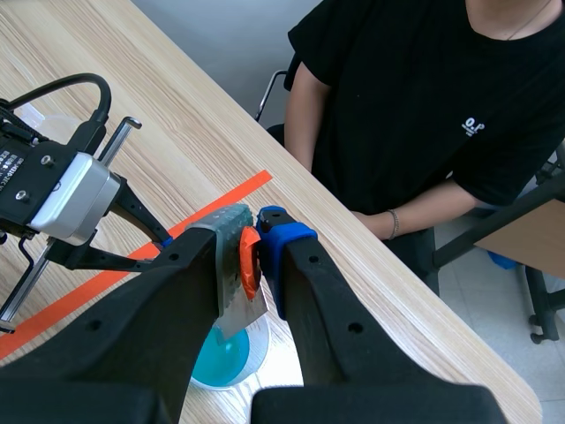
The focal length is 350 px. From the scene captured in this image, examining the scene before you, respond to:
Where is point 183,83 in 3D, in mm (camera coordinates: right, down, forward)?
(-181, -220, 597)

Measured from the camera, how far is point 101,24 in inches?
23.65

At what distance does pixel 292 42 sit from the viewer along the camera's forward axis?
0.708 m

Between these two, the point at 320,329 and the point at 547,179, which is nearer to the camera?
the point at 320,329

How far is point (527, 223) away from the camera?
1.086 meters

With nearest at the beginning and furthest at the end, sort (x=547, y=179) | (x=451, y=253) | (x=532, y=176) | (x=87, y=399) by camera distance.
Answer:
1. (x=87, y=399)
2. (x=532, y=176)
3. (x=547, y=179)
4. (x=451, y=253)

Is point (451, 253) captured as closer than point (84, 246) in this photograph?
No

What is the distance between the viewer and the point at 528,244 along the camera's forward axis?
1157 mm

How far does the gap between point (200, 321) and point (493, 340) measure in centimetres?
180.8

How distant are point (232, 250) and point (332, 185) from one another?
0.651 m

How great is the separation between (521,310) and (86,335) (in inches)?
81.28

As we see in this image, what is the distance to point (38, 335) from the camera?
34.3 centimetres

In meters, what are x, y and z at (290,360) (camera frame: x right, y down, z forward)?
(0.003, 0.182, 0.417)

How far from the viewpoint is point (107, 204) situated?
0.225m

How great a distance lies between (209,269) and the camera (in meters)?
0.101

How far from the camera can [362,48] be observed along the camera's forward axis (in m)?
0.628

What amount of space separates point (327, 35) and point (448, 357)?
59.5 centimetres

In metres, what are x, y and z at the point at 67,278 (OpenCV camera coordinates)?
(-0.244, 0.076, 0.379)

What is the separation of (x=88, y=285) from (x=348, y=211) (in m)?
0.383

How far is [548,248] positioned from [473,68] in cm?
88.8

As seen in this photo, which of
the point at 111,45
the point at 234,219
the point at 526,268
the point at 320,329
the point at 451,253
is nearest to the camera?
the point at 320,329

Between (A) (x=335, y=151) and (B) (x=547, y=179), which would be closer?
(A) (x=335, y=151)

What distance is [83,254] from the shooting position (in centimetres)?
24.3
